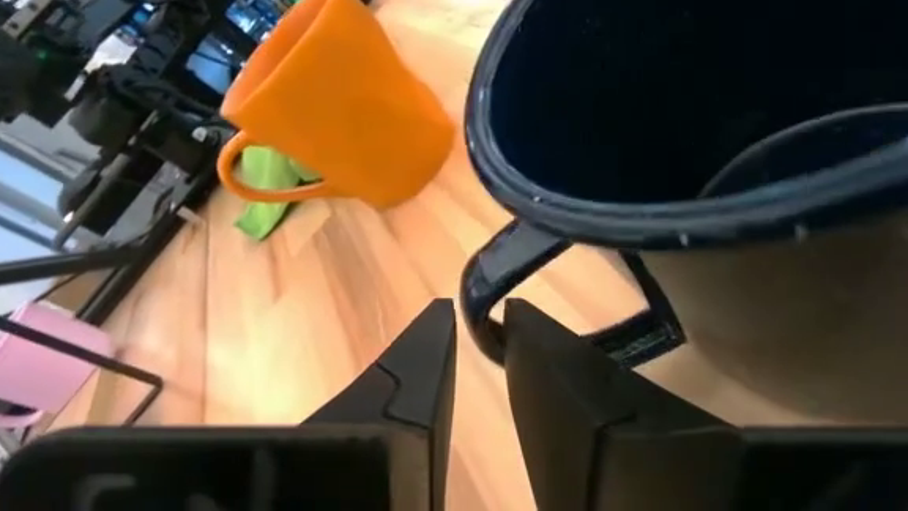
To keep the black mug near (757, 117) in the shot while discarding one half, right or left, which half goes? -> Left.
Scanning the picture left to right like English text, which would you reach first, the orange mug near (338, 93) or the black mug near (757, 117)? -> The orange mug.
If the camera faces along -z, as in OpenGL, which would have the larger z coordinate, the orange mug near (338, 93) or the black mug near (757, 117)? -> The black mug.
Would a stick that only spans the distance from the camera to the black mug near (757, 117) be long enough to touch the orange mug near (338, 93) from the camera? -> No.
